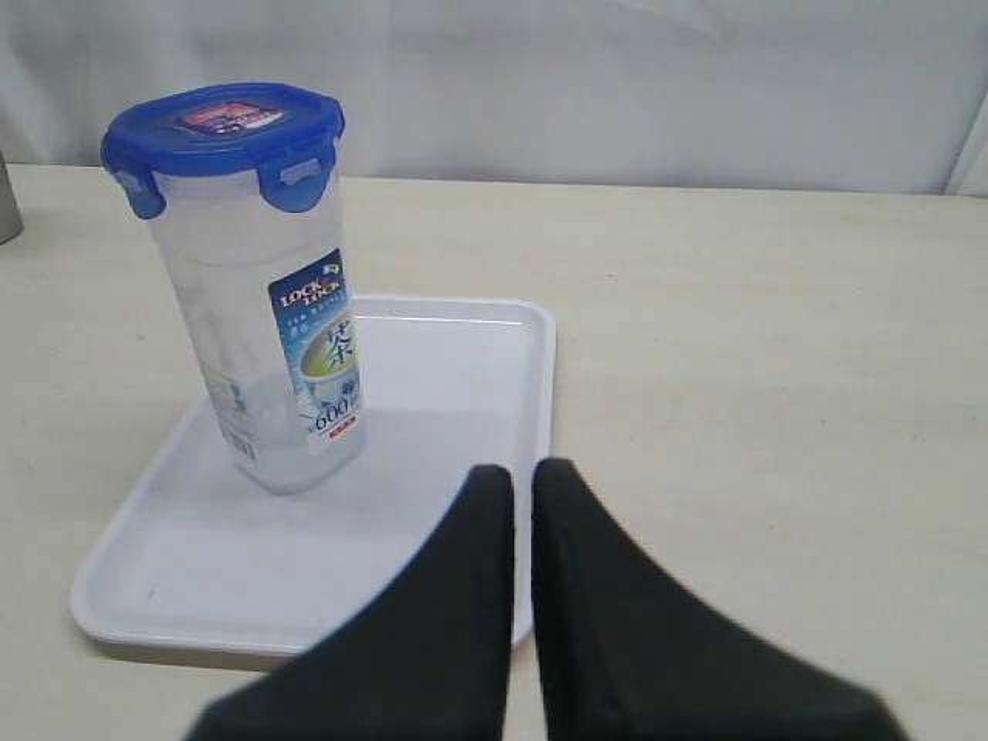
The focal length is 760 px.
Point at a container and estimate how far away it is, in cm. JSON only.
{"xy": [224, 165], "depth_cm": 25.8}
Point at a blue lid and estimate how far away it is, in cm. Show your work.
Location: (275, 130)
Edge pixels: (102, 154), (333, 144)
Size in pixels = sqrt((333 - 102)**2 + (154 - 144)**2) = 231 px
Real size ~ 7.8 cm
Distance from the camera = focal length * real size / size in pixels = 760 * 7.8 / 231 = 25.7 cm
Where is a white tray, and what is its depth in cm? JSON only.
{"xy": [207, 562], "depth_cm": 34.9}
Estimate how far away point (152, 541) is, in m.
0.360
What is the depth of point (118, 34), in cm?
70.1
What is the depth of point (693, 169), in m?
0.688
